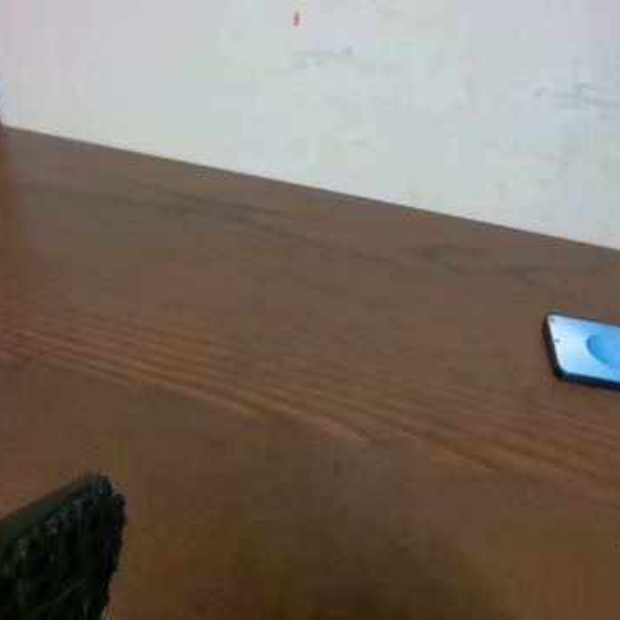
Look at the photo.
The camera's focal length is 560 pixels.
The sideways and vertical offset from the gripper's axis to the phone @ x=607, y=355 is 16.5 centimetres right and 13.6 centimetres down.
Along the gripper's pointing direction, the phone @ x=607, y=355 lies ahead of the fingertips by 28.0 centimetres.
